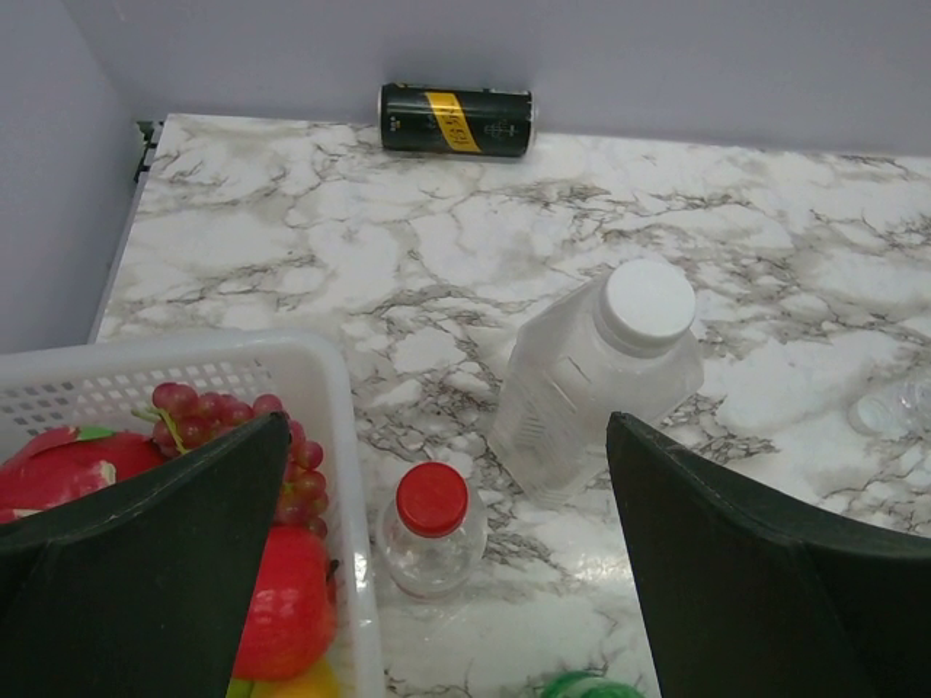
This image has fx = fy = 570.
**How far to the left or right of where the gripper is pointing is the small white cap seen at (648, 297)? Report lengths in centimetres. Format: JSON Count right as positive.**
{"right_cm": 8.0}

**tcp to the red cap seen at (431, 490) along the approach axis, how far
Report lengths in centimetres. Format: JSON**
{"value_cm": 3.2}

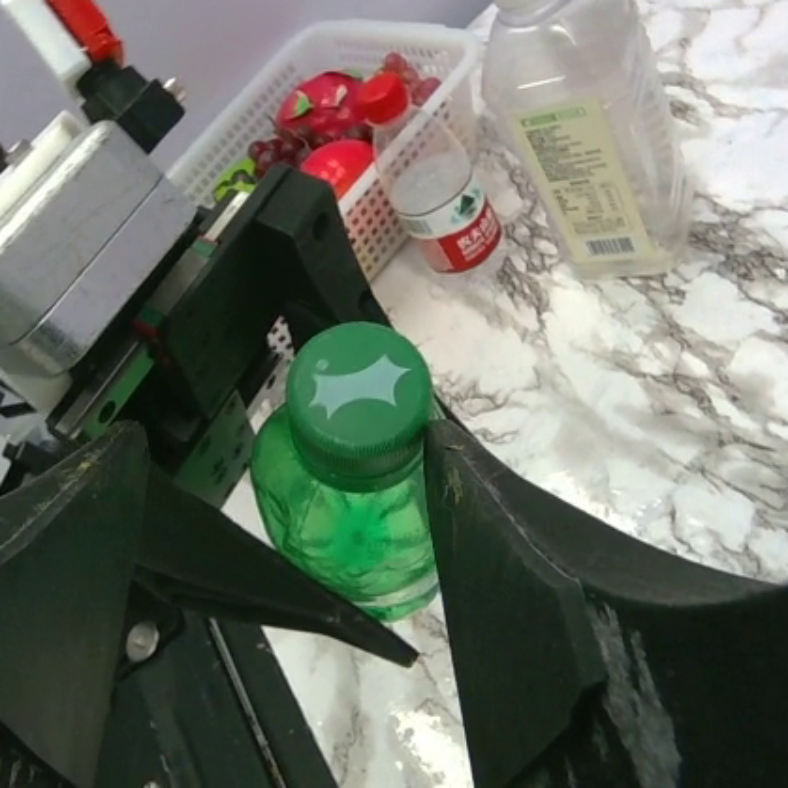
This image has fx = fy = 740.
**How far to the left or right of where the gripper is pointing is the small green bottle seen at (339, 478)? Report lengths in centimetres. Format: JSON Count right as positive.**
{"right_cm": 1.1}

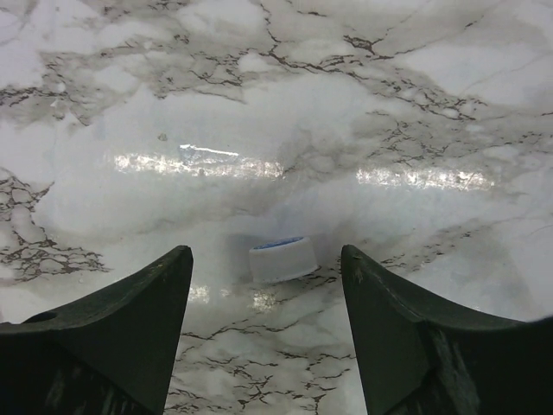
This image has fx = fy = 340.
**How far to the left or right of where the gripper is pointing is the small white cap seen at (285, 259)? Report lengths in centimetres. Format: JSON Count right as positive.**
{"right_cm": 1.0}

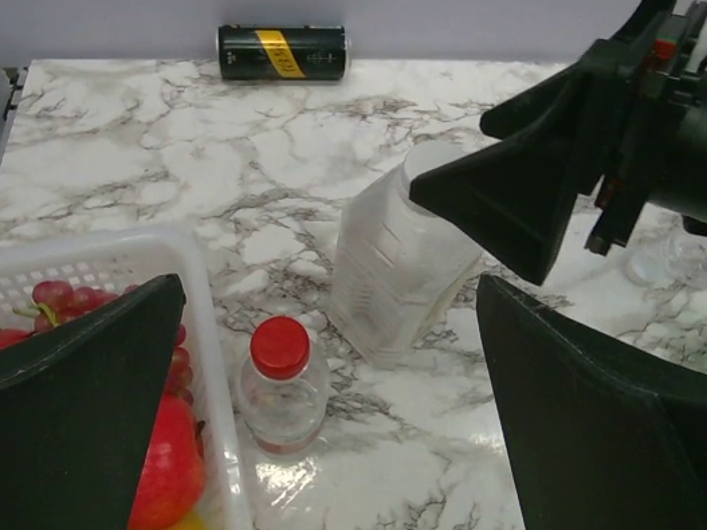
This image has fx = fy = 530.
**How far to the left or right of where the gripper is pointing is the cap seen at (279, 340)? Report lengths in centimetres. Format: JSON Use signs: + is right.**
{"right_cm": -3.0}

